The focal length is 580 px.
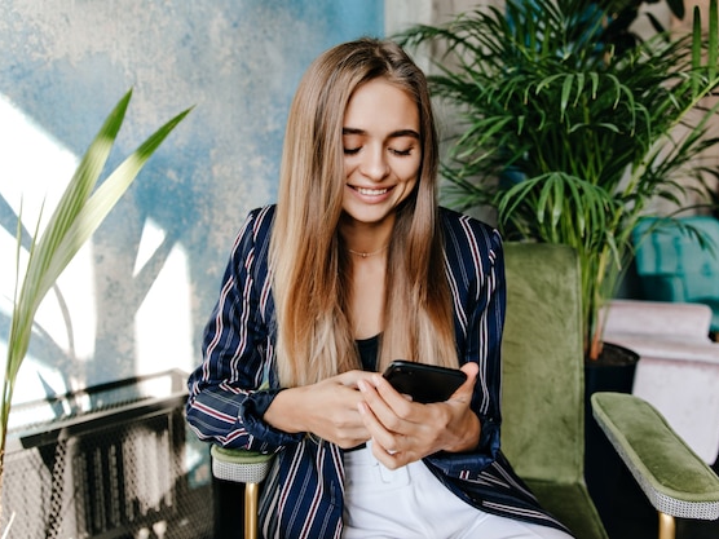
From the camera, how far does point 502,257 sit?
1198 mm

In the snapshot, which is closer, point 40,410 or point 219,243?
point 40,410

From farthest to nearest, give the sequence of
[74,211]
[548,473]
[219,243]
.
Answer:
1. [219,243]
2. [548,473]
3. [74,211]

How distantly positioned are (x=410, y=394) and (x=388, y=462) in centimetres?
10

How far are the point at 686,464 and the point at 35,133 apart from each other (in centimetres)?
155

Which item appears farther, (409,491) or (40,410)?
(40,410)

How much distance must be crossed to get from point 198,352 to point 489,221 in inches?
52.1

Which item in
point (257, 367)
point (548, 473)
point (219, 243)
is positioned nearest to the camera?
point (257, 367)

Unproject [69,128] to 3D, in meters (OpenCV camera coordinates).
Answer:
(-0.73, -0.36, 1.45)

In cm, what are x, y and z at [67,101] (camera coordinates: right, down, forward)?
(-73, -42, 144)

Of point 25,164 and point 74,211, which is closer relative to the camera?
point 74,211

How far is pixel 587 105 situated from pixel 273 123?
0.96 meters

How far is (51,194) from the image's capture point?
144cm

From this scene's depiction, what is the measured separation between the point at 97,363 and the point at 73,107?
675 mm

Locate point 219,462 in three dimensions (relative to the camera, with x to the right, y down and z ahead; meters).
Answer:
(-0.25, 0.34, 1.01)

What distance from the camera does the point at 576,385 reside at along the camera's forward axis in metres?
1.41

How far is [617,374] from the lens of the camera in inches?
78.0

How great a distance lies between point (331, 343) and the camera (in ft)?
3.46

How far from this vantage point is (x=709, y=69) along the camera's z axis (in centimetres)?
161

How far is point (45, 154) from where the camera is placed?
1423 millimetres

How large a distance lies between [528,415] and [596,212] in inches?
29.7

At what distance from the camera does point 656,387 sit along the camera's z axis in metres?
2.33

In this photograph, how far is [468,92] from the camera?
6.07ft
